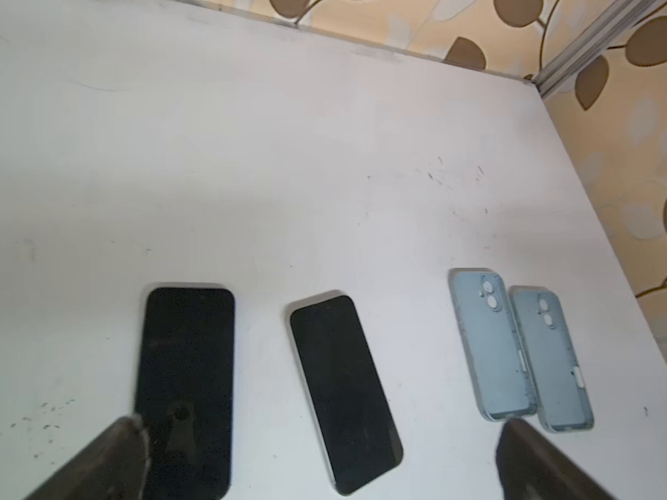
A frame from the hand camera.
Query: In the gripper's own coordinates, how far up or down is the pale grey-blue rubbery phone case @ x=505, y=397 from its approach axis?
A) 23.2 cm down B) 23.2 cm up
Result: A
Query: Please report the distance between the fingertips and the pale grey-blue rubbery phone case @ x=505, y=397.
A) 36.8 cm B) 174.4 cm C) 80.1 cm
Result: A
